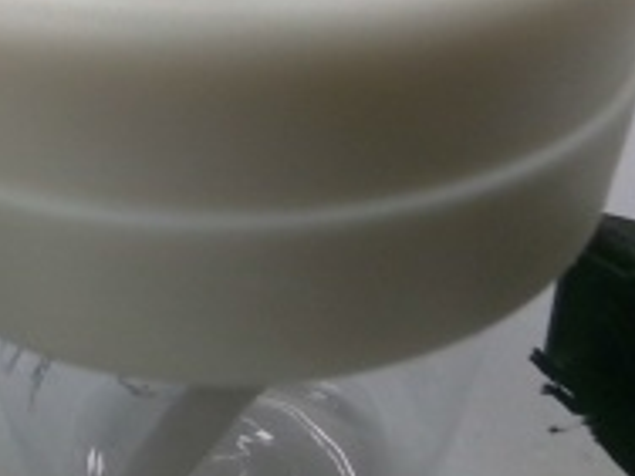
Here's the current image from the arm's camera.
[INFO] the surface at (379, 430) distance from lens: 17cm
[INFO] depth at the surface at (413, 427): 17cm
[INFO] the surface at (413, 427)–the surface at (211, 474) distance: 4cm
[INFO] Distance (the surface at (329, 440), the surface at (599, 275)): 9cm
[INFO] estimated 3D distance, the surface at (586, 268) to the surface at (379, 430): 8cm
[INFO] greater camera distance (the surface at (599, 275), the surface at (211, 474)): the surface at (211, 474)
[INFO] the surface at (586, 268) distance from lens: 9cm
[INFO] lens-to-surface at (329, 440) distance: 16cm
